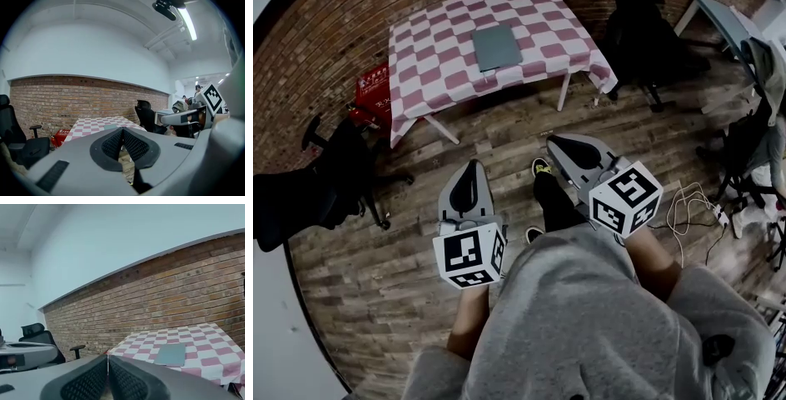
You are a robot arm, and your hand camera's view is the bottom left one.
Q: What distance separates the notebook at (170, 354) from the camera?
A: 52.5 cm
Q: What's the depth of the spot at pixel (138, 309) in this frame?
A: 110.1 cm
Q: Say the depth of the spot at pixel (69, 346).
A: 177.6 cm
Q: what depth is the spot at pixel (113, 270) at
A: 105.0 cm
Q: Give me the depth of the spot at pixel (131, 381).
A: 6.6 cm
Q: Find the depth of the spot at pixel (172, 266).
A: 91.5 cm
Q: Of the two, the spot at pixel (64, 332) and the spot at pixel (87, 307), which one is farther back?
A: the spot at pixel (64, 332)
